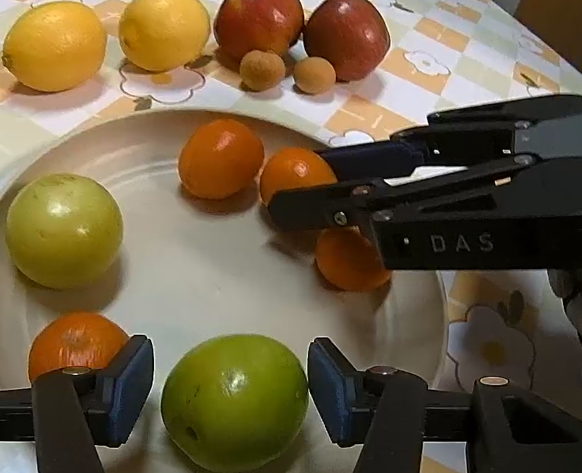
Input: Report the point-to-point distance between the surface at <130, 189> and the surface at <277, 399>. Answer in cm. Format: JSON
Output: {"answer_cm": 13.9}
Input: Which is closer to the camera if you compare the surface at <577, 107> and the surface at <170, 109>? Format: JSON
Output: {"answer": "surface at <577, 107>"}
Input: Which is at less depth: the surface at <551, 21> or the surface at <505, 437>? Format: JSON
Output: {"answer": "surface at <505, 437>"}
